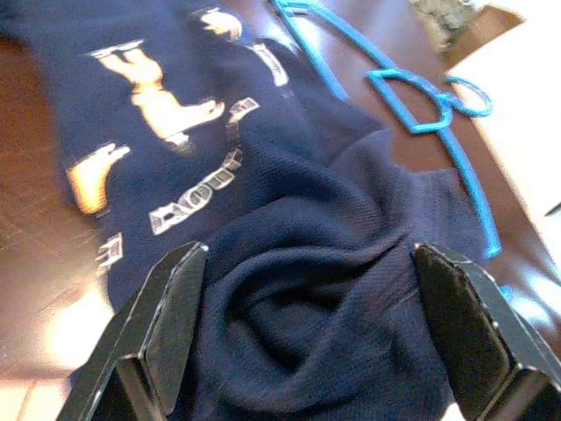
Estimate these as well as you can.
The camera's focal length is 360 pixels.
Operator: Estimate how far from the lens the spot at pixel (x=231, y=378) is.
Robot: 3 inches.
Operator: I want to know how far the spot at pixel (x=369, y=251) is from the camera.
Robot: 4 inches.
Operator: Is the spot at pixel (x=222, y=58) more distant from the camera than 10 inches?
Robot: No.
